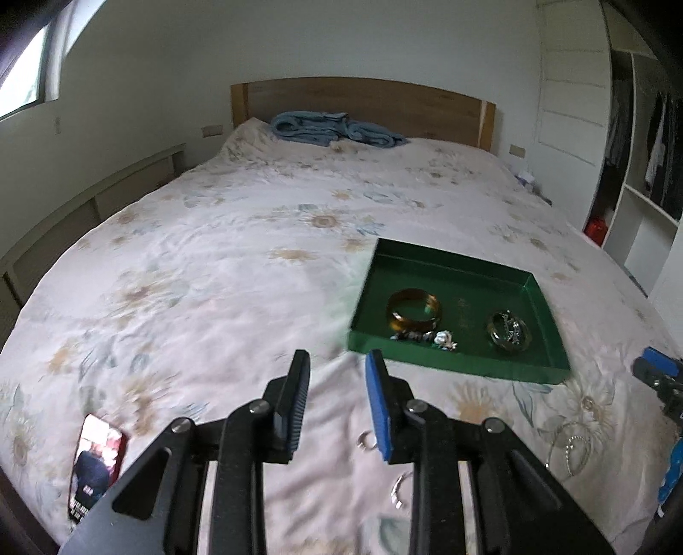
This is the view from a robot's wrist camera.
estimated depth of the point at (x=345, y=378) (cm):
26.2
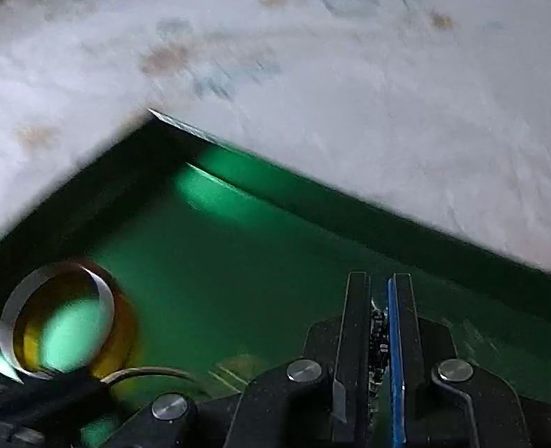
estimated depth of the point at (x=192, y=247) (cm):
23.2
